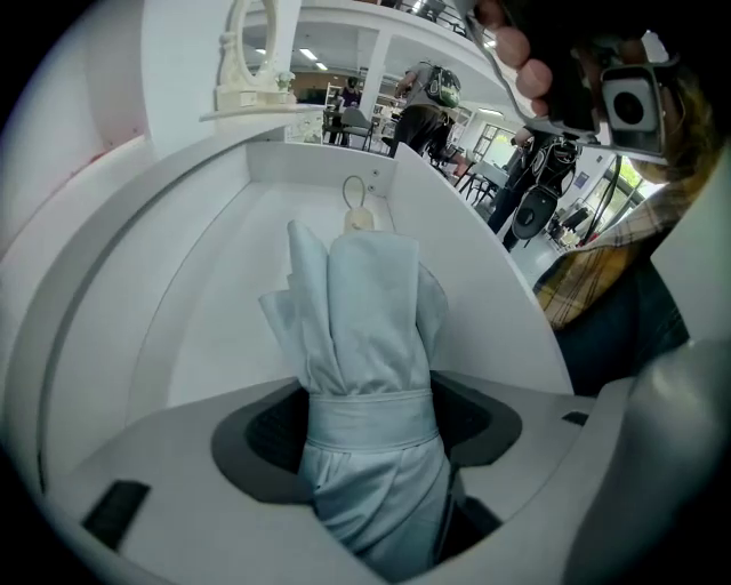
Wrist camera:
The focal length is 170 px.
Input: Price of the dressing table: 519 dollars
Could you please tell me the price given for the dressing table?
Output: 519 dollars
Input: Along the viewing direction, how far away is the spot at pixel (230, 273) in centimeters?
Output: 16.1
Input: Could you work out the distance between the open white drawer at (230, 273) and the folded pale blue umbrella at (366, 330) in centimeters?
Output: 17.2
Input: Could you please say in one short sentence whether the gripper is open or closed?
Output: The gripper is open.
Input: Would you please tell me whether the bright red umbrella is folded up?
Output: Yes, but it's pale blue, not red.
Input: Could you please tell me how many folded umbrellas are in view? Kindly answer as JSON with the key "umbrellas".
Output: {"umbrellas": 1}
